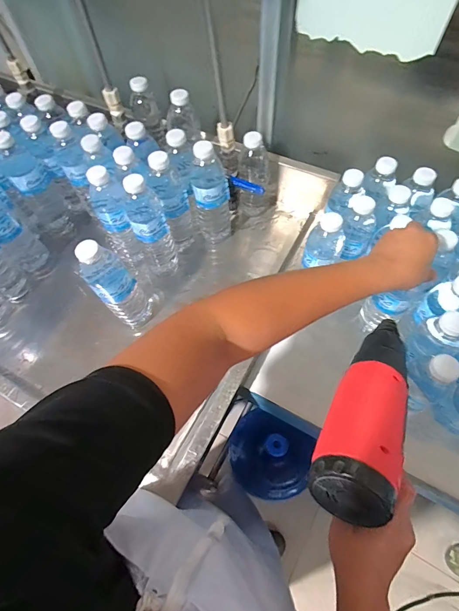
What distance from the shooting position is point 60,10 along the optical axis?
803mm

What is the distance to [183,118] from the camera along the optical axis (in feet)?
2.113

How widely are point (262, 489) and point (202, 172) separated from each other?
0.849 m

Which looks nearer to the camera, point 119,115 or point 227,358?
point 227,358

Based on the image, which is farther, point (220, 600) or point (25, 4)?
point (25, 4)

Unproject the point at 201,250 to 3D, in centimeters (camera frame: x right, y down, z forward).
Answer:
(-5.8, -11.4, 71.3)

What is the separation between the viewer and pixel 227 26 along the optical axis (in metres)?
0.827

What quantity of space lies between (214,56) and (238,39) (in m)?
0.508

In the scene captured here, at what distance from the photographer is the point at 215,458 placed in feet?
3.992

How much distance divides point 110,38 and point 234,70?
0.333 meters

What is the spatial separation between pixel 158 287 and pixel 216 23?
651 millimetres

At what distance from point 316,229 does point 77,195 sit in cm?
50.0

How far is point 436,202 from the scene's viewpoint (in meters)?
0.521

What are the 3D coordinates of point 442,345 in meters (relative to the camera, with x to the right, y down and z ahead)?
(0.295, 0.056, 0.473)

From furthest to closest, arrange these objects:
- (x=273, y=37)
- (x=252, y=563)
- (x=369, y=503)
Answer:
(x=273, y=37) > (x=252, y=563) > (x=369, y=503)

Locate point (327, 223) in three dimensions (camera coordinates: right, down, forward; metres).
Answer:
(0.146, -0.123, 0.513)

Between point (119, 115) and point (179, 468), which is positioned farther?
point (119, 115)

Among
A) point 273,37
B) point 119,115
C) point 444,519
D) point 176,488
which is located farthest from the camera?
point 444,519

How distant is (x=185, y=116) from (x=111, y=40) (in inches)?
18.94

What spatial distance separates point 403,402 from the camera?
13.59 inches

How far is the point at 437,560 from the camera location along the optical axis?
1.138 metres

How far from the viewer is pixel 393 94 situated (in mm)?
660

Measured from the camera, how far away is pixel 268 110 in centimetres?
63.9
